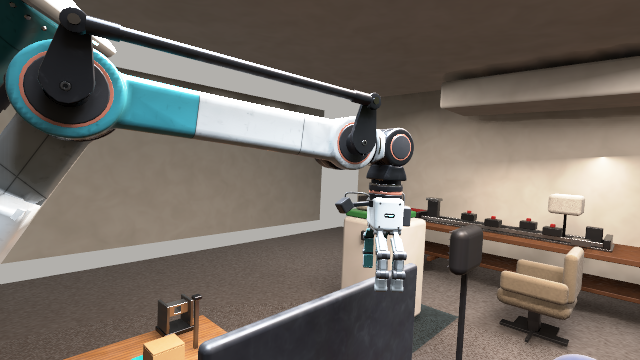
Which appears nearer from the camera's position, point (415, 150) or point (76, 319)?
point (76, 319)

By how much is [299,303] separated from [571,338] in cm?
272.5

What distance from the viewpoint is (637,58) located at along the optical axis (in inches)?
139.84

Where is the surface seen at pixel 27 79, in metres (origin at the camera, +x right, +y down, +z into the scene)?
(-0.302, -0.104, 0.346)

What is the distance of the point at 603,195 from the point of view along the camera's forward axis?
178.30 inches

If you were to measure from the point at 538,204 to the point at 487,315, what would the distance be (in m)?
2.279

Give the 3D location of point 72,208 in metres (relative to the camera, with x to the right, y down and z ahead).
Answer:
(-3.819, 0.440, 5.176)

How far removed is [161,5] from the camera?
10.301ft

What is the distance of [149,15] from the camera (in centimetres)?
337.8

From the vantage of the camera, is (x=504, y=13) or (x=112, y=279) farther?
(x=112, y=279)

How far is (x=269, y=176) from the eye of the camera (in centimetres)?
790.4

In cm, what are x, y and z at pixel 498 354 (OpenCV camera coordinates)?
(155.1, 151.6, 291.5)

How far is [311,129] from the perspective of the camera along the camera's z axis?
1.706ft

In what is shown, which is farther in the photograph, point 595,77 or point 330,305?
point 595,77

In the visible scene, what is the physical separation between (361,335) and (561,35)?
13.089 ft

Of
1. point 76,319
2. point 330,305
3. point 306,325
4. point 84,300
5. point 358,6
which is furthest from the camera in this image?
point 84,300

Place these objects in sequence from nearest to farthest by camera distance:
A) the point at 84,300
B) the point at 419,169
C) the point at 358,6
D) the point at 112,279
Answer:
the point at 358,6 < the point at 84,300 < the point at 112,279 < the point at 419,169

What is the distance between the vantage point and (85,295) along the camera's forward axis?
12.261ft

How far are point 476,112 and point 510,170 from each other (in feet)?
3.500

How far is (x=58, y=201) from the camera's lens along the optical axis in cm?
504.4

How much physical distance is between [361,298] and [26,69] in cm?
69.8

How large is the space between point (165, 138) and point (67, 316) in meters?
3.562

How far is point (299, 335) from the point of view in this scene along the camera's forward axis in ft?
2.068
